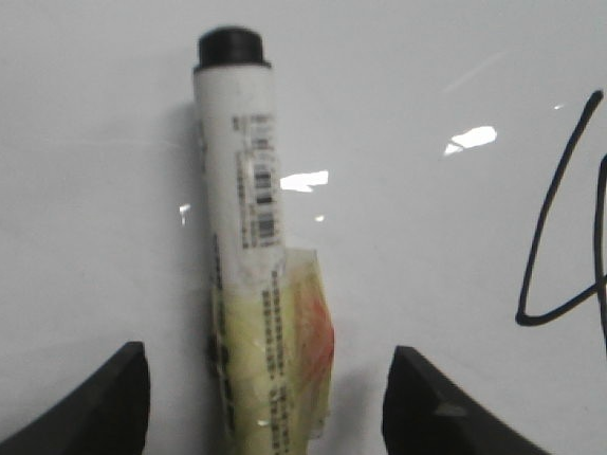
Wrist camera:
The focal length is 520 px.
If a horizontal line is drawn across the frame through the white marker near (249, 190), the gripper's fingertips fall below it.
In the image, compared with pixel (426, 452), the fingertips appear higher.
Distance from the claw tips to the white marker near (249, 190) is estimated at 4.4 centimetres.
